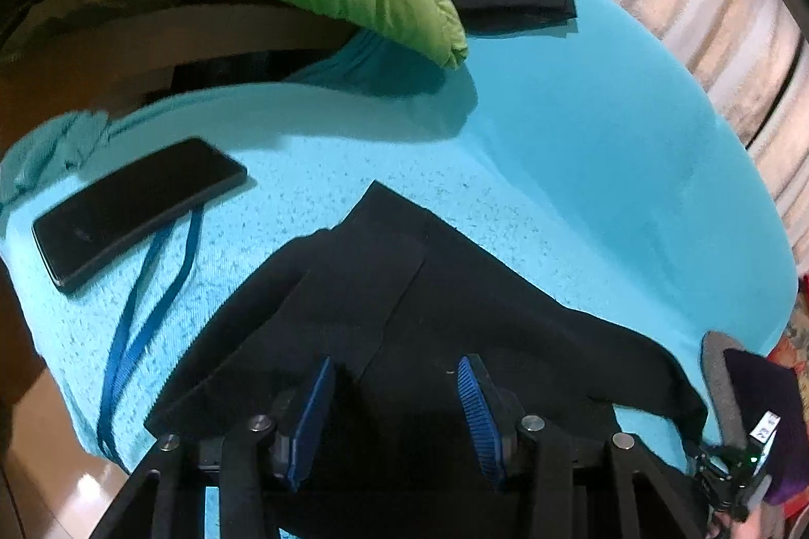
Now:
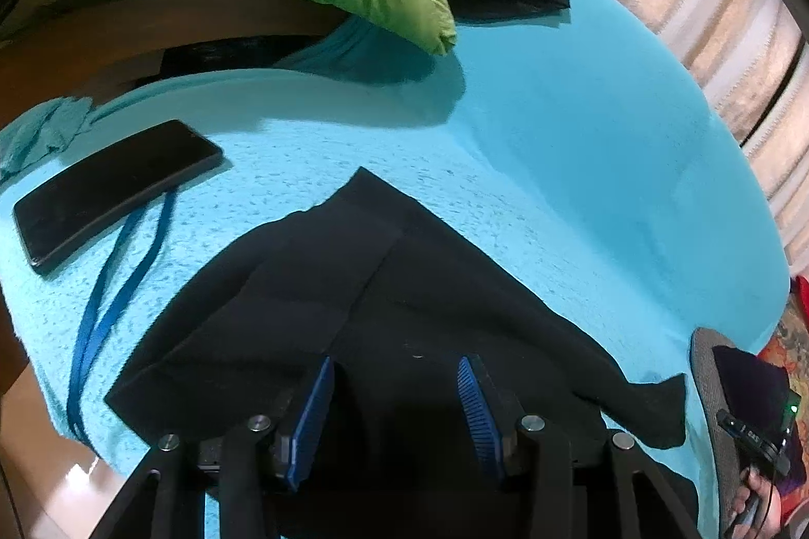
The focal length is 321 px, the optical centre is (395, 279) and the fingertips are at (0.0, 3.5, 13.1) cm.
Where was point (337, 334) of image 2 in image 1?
[376, 352]
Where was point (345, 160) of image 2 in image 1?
[366, 176]
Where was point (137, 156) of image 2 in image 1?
[160, 174]
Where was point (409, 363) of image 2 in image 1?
[433, 376]
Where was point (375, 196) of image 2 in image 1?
[395, 211]
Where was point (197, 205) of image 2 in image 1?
[224, 223]
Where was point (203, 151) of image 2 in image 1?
[226, 169]
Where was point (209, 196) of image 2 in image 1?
[235, 214]
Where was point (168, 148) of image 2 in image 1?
[190, 166]
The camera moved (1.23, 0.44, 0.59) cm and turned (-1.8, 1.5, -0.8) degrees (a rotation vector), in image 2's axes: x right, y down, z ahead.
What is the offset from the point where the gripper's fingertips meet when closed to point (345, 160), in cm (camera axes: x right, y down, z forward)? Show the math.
In image 1: (366, 176)
Lens distortion: too large to triangulate
Estimated depth ≈ 28.2 cm
Right of the camera ≈ -4.7 cm
Down from the camera ≈ -11.2 cm
From the fingertips = (right, down, depth) - fingertips = (-4.7, -11.2, 28.2) - (0.0, 3.5, 13.1) = (-4.7, -14.7, 15.1) cm
Between the fingers? no
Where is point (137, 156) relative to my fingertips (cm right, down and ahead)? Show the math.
In image 1: (160, 174)
Lens distortion: too large to triangulate
Estimated depth ≈ 15.1 cm
Right of the camera ≈ -17.3 cm
Down from the camera ≈ -8.2 cm
From the fingertips = (right, down, depth) - fingertips = (-17.3, -8.2, 15.1) - (0.0, 3.5, 13.1) = (-17.3, -11.7, 2.0) cm
Between the fingers? no
